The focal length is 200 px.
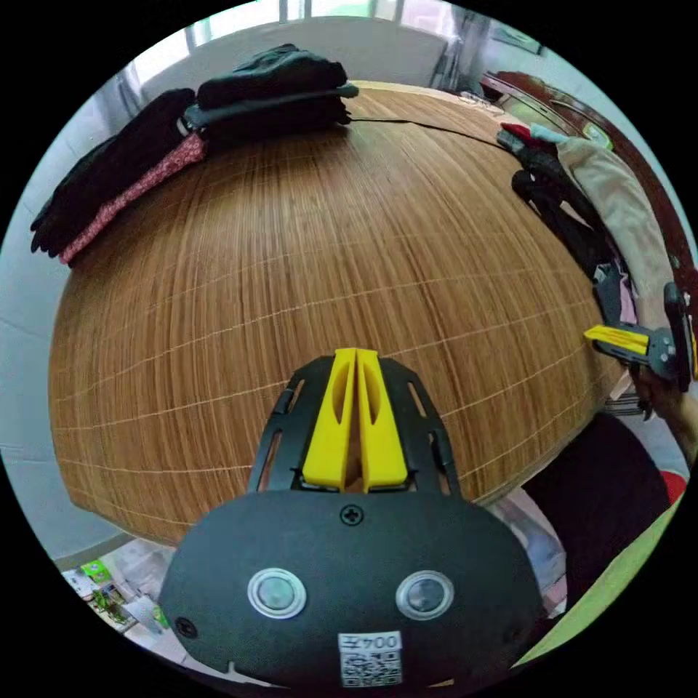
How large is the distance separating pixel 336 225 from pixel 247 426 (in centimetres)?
26.3

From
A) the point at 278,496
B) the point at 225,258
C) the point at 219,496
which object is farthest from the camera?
the point at 225,258

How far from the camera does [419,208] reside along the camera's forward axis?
24.8cm

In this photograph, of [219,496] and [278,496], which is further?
[219,496]

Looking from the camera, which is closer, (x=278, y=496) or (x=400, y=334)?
(x=278, y=496)

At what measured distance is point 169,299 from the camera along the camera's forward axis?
21.4cm

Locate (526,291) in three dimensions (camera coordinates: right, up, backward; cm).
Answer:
(25.9, 9.4, -22.7)

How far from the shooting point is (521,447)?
0.185 metres

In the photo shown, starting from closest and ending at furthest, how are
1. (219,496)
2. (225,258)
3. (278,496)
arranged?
1. (278,496)
2. (219,496)
3. (225,258)

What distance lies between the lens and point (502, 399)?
0.197 meters

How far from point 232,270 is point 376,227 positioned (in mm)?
195

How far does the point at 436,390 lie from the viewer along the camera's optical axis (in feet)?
0.658

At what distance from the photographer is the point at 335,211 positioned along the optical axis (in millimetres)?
243

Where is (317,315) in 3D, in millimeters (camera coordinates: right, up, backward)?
(-35, 42, -212)

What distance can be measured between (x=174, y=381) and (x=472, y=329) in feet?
1.191

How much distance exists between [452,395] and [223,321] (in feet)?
0.878

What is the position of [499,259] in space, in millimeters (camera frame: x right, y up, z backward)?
(222, 142, -237)

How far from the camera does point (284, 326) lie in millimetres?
209

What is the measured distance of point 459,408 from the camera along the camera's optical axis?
196 millimetres

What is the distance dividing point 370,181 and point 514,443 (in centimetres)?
42.6

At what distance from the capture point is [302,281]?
22.0 centimetres

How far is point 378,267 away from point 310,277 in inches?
3.14

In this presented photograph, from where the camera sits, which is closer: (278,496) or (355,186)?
(278,496)
